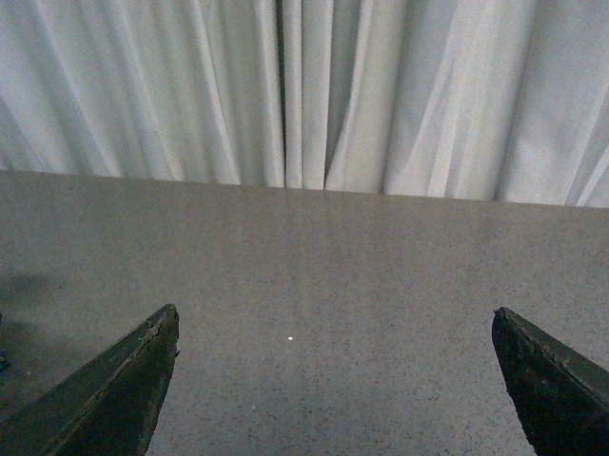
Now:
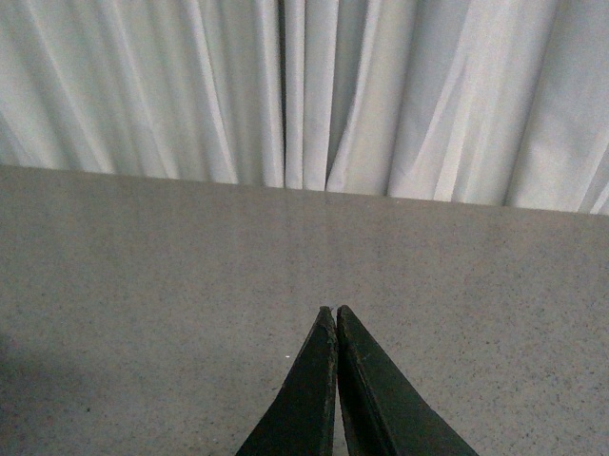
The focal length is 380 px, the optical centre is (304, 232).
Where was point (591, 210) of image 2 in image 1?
[577, 203]
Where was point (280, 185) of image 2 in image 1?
[281, 185]
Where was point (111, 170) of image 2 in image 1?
[120, 174]
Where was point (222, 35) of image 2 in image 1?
[224, 43]
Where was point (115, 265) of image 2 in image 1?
[126, 260]
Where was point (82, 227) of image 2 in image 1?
[93, 226]
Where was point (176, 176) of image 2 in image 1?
[182, 178]
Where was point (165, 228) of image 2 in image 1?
[172, 226]
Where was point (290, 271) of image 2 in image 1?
[291, 262]
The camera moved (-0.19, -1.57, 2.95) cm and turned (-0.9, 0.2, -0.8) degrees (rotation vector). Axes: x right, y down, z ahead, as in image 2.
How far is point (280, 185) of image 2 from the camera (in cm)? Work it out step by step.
Match in image 1: (281, 185)
Lens distortion: small
Without the rotation = (281, 185) rotated by (0.9, -0.2, 0.8) degrees = (280, 179)
Shift in y = 179 − 185 = -6 px, too small to triangulate
Depth by eye ≈ 66.3 cm
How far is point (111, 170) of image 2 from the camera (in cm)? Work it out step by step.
Match in image 1: (120, 174)
Lens distortion: small
Without the rotation = (120, 174) rotated by (0.9, -0.2, 0.8) degrees = (119, 165)
Shift in x = 119 − 111 = 8 px, too small to triangulate
Depth by eye ≈ 74.6 cm
